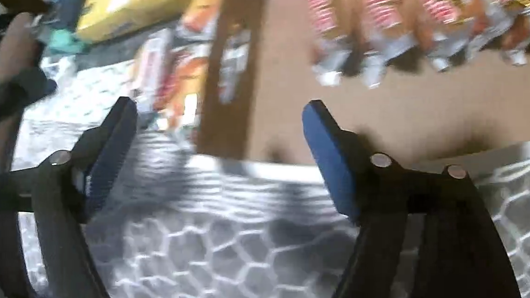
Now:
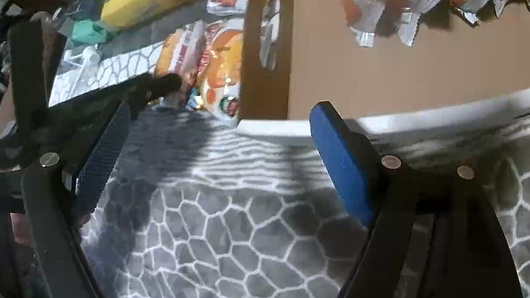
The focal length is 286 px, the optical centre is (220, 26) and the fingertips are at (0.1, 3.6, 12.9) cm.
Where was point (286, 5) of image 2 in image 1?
[254, 35]
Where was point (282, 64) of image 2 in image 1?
[244, 97]
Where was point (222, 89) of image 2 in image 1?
[184, 116]
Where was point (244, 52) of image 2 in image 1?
[207, 83]
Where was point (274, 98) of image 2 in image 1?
[233, 130]
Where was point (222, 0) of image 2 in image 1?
[192, 25]
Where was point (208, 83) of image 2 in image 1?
[172, 108]
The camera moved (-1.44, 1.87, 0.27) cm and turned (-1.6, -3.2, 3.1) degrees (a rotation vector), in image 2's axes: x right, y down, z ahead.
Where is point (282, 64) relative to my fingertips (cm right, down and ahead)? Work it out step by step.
In image 1: (244, 97)
Lens distortion: small
With the camera's turn undone = (244, 97) rotated by (1.6, 3.2, -3.1) degrees = (264, 87)
Disparity in y = 87 − 64 = 23 px
Pixels from centre = 87 − 26 = 61 px
Depth = (focal length × move down − pixels from centre × move ahead) / disparity = (286 × 1.87 − 61 × 0.27) / 23 = (534.82 − 16.47) / 23 = 518.35 / 23 = 22.5 cm
Right of the camera ≈ 5.0 cm
Down from the camera ≈ 3.1 cm
Offset = (right, down, depth) − fingertips = (5.0, 3.1, 22.5) − (0.1, 3.6, 12.9) = (4.9, -0.5, 9.6) cm
Would closing now pinch that exact spot? no
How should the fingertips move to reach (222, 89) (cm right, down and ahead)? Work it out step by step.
In image 1: (184, 116)
Lens distortion: too large to triangulate
Depth ≈ 22.6 cm
Right of the camera = (x − centre x) × depth / focal length = (222 − 220) × 22.6 / 286 = 0.2 cm
Down from the camera = (y − centre y) × depth / focal length = (89 − 26) × 22.6 / 286 = 5.0 cm
Offset = (right, down, depth) − fingertips = (0.2, 5.0, 22.6) − (0.1, 3.6, 12.9) = (0.1, 1.4, 9.7) cm
Would closing now pinch that exact spot? no
